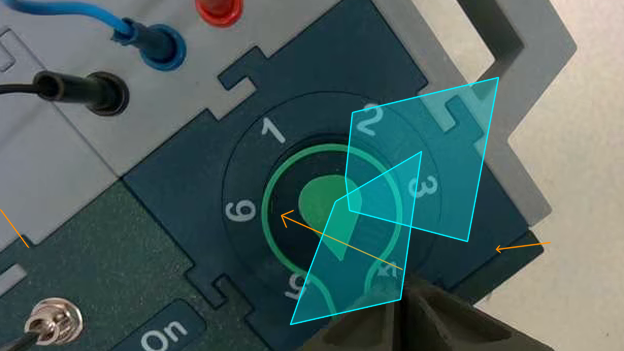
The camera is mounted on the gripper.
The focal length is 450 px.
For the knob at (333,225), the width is 4 centimetres.
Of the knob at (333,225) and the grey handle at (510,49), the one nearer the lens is the knob.
